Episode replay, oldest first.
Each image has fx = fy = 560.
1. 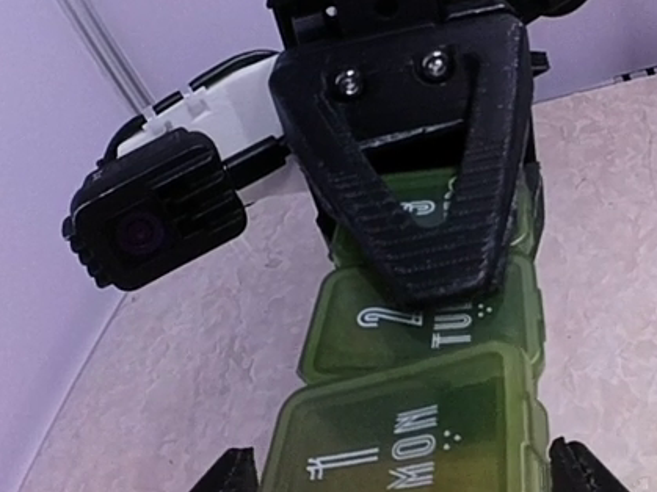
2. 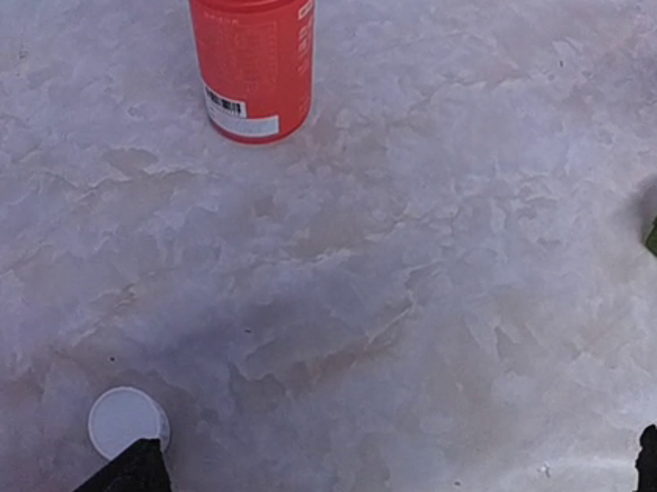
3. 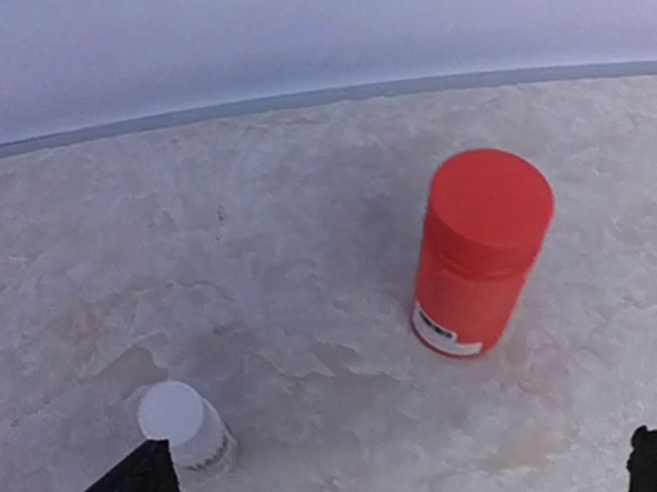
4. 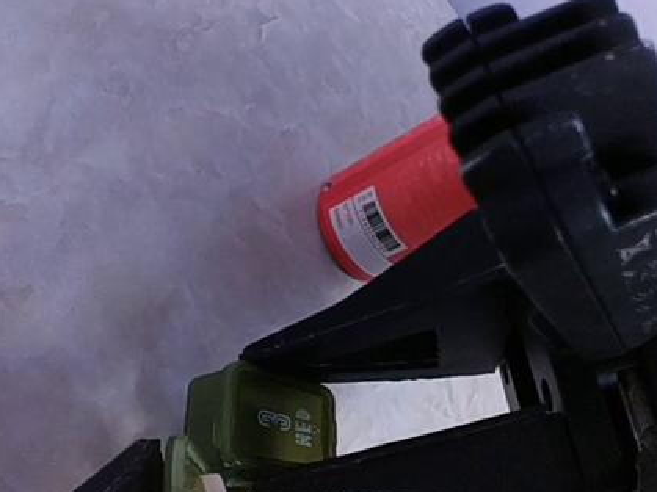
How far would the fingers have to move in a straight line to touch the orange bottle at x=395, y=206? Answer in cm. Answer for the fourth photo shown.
12.3 centimeters
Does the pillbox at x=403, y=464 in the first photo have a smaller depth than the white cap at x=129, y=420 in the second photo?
yep
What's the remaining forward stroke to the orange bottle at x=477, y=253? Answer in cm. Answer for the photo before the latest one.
11.7 centimeters
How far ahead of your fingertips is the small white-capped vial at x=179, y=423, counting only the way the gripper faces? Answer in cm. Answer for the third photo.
7.7 centimeters
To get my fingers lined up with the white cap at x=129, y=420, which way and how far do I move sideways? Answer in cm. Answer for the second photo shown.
9.8 centimeters to the left
